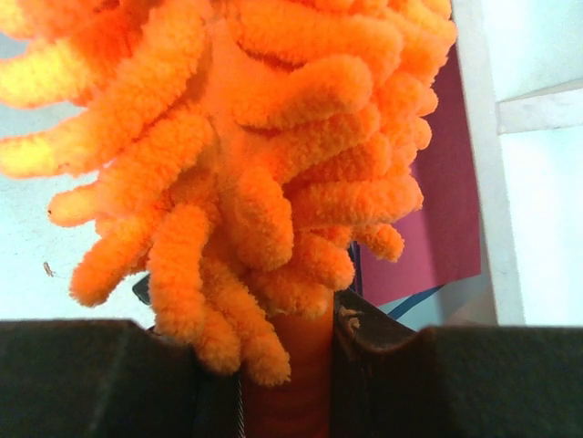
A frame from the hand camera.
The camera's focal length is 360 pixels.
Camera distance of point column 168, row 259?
64 millimeters.
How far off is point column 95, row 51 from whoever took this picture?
63 millimeters.
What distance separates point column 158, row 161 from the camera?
63 millimeters.
